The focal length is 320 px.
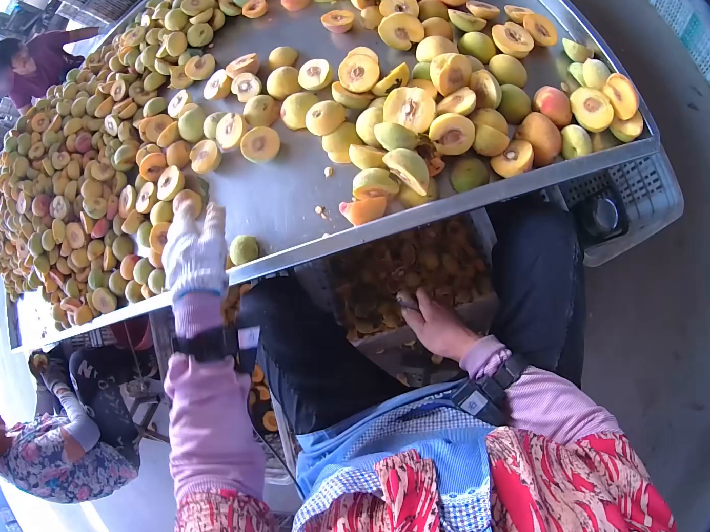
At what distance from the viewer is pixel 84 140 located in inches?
21.51

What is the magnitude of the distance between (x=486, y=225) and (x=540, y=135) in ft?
0.670

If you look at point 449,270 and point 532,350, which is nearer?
point 532,350

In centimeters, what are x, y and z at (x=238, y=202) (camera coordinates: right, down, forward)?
(-18.9, -10.6, 48.3)

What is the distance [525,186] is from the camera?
324mm

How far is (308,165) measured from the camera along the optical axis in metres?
0.456

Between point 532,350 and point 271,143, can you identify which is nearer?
point 532,350

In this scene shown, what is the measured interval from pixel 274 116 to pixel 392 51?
23.9 cm

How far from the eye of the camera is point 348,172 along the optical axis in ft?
1.435

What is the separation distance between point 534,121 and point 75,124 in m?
1.042

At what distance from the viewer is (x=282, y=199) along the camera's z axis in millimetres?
460

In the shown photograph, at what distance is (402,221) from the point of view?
1.184 ft

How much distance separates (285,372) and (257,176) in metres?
0.308

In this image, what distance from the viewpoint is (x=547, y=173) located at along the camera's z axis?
317 millimetres

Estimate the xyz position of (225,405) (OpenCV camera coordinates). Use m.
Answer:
(-0.126, 0.142, 0.275)

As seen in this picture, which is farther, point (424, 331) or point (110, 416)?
point (110, 416)

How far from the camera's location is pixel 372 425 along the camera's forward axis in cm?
36.0

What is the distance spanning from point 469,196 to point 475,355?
0.592 ft

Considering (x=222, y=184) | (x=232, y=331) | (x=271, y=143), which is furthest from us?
(x=222, y=184)

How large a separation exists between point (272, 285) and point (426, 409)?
0.996 feet

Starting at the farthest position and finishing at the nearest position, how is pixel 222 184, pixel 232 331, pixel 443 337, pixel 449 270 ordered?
pixel 449 270 → pixel 222 184 → pixel 443 337 → pixel 232 331

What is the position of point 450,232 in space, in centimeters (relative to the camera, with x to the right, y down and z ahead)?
(19.4, -6.6, 61.0)

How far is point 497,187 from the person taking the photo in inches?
12.94
